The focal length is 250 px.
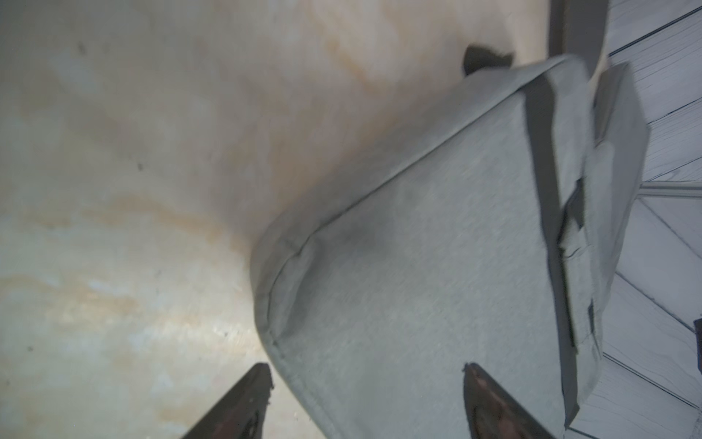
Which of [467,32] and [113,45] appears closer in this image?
[113,45]

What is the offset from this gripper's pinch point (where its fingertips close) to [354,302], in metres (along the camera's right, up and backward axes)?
(0.000, 0.014, -0.029)

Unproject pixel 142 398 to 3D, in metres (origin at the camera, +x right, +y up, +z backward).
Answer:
(-0.120, -0.092, -0.138)

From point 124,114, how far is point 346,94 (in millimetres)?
124

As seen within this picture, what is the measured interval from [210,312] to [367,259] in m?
0.104

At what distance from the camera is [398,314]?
0.441ft

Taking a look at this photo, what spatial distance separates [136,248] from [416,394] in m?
0.176

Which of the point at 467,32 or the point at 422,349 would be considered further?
the point at 467,32

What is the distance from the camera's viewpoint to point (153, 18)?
11.6 centimetres

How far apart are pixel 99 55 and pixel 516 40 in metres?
0.361

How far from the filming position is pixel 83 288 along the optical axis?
0.386 feet

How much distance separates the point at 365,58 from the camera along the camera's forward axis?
0.178m

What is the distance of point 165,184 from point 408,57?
19.2 cm

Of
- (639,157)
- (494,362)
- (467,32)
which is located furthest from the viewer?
(639,157)

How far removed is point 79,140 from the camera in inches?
4.31

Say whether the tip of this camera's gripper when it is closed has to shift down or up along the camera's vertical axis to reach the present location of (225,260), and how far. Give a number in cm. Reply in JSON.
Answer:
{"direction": "up", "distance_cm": 3.0}

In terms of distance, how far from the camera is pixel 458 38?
0.737 ft

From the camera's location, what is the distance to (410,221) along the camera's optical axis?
13.0 cm

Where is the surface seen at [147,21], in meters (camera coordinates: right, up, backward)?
(-0.097, 0.090, -0.115)

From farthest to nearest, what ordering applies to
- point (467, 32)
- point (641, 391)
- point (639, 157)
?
point (641, 391) > point (639, 157) > point (467, 32)

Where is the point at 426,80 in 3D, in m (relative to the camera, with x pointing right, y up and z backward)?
(0.062, 0.116, -0.212)

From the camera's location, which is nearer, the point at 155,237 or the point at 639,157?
the point at 155,237

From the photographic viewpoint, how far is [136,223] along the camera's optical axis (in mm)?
125

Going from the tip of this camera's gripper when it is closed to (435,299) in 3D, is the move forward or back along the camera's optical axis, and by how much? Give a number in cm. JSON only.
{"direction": "forward", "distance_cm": 5.0}

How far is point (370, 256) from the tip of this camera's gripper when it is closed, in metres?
0.047

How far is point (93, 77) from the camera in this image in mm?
109

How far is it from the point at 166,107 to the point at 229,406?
13.2 cm
